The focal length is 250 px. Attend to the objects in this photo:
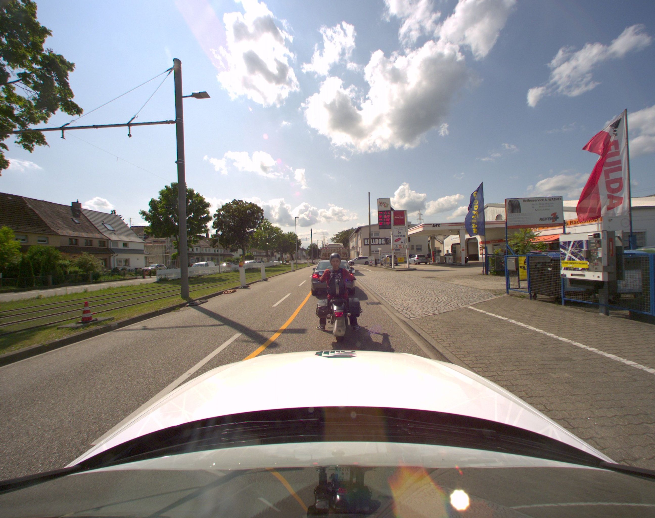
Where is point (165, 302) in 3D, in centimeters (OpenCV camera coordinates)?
(-645, 172, 946)

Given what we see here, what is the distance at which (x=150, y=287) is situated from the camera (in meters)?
16.7

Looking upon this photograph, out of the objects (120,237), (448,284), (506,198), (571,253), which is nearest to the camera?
(571,253)

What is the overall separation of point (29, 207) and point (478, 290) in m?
47.7

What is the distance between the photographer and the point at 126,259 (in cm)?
3986

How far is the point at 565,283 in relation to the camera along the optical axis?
20.2ft

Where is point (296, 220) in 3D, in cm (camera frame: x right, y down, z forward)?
(-615, -630, 4201)

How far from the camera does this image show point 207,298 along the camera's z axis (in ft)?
35.6

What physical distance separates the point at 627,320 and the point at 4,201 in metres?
49.2

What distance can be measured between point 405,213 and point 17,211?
43843 millimetres

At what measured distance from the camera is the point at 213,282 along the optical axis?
19597mm

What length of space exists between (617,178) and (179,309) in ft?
51.8

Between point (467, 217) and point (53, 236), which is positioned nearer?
point (467, 217)

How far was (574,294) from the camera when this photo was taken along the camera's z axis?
6.99 meters

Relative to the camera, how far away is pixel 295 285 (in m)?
13.9

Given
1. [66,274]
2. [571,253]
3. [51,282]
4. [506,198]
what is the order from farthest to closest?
[66,274] → [51,282] → [506,198] → [571,253]

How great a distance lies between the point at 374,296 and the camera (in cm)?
974

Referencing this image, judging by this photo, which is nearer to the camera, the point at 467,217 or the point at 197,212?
the point at 467,217

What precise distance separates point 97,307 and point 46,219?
34.5 meters

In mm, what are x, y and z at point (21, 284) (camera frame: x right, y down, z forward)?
(-23620, 2022, 18607)

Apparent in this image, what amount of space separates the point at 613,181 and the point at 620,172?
0.35 meters

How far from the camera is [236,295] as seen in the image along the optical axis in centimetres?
1166

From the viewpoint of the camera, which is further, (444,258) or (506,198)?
(444,258)
